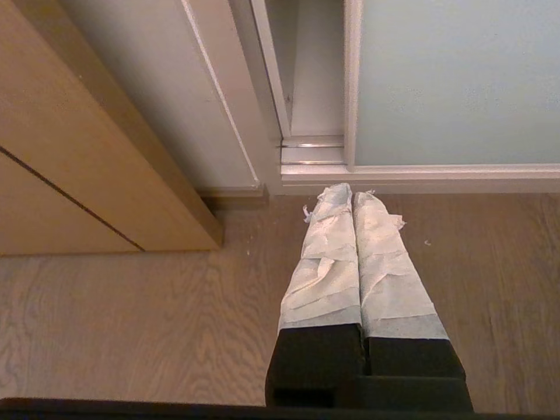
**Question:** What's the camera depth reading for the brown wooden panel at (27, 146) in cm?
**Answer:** 46.2

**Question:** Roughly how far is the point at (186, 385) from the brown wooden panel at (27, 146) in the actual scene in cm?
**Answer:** 46.1

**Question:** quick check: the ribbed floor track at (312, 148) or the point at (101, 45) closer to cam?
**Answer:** point at (101, 45)

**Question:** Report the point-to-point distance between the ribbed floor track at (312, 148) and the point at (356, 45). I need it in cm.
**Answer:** 31.6

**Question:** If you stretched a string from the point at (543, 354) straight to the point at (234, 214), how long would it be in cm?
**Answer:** 63.5

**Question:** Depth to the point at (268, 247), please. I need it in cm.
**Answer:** 77.6

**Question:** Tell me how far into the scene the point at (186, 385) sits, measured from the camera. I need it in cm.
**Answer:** 68.4

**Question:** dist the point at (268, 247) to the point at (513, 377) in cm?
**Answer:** 49.7

